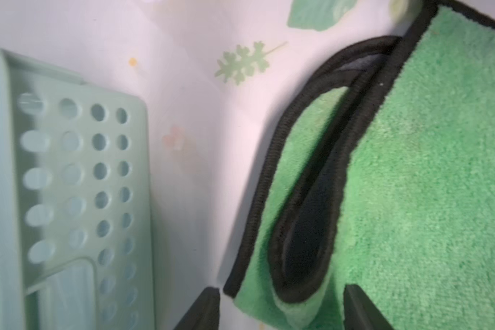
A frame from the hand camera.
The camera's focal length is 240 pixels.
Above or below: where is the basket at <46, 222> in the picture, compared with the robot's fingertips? Above
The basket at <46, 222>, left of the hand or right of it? Left
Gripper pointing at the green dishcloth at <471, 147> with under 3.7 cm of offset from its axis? No
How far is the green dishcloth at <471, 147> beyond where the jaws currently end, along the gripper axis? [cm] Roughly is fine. 3 cm
